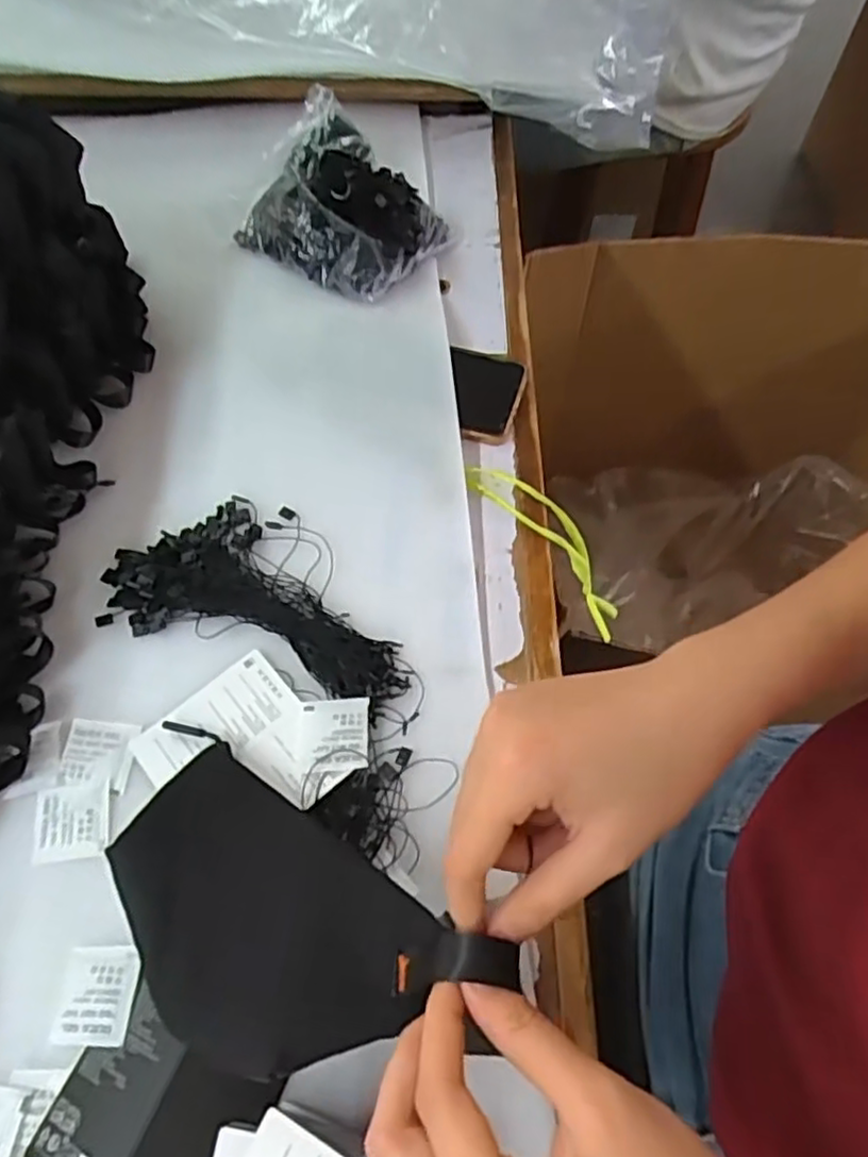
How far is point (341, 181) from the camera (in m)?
0.554
